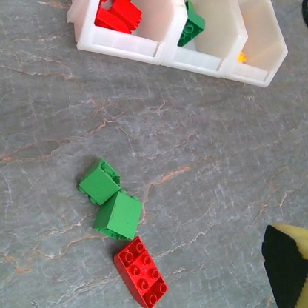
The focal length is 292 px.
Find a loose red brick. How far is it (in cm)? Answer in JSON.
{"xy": [142, 274], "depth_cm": 29.1}
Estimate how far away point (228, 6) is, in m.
0.427
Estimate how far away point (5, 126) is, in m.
0.287
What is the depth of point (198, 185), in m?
0.394
